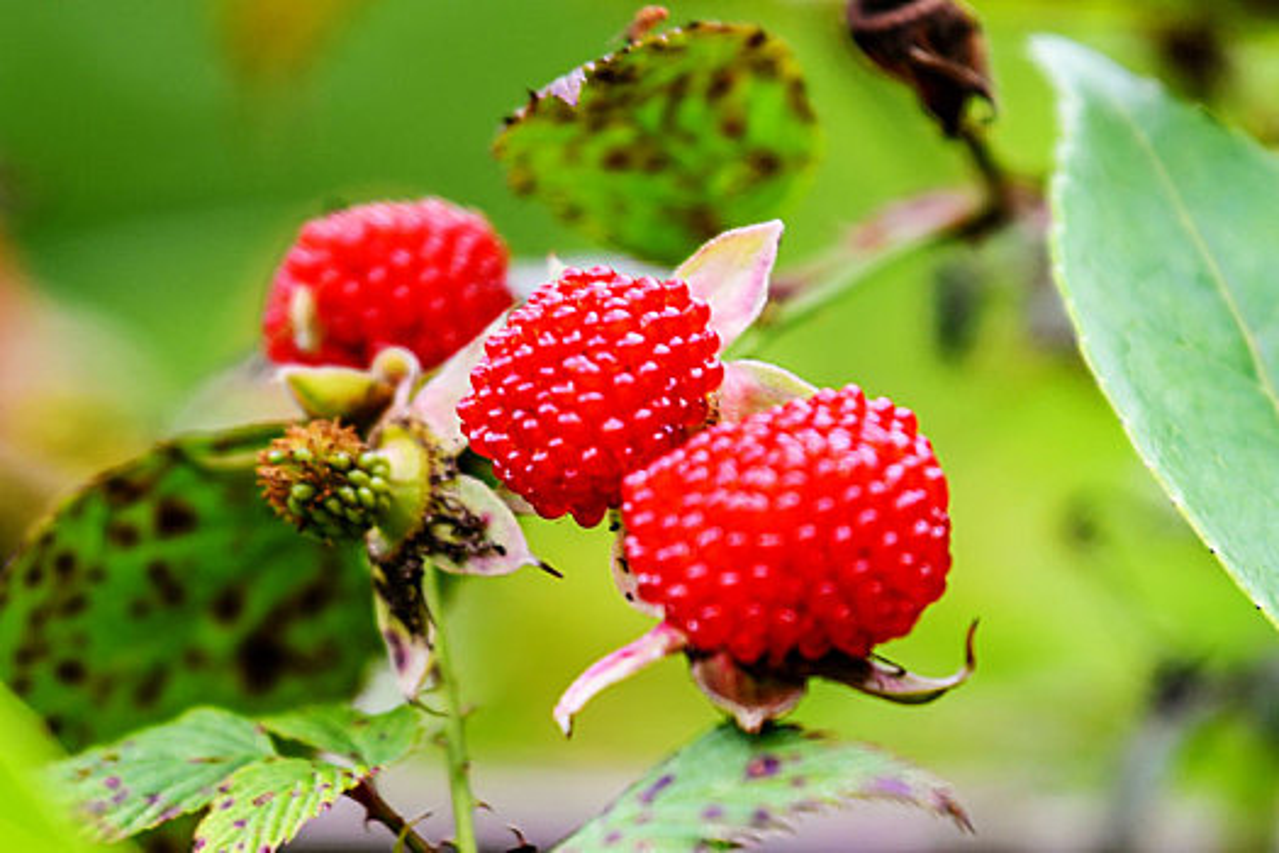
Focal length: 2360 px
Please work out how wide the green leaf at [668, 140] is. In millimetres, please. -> 16 millimetres
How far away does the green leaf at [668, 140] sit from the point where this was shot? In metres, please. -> 0.171 metres
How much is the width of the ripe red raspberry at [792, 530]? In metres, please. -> 0.018 metres
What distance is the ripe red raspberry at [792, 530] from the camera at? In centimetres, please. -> 13.3 centimetres
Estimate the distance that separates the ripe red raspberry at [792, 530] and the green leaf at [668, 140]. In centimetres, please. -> 4.7 centimetres
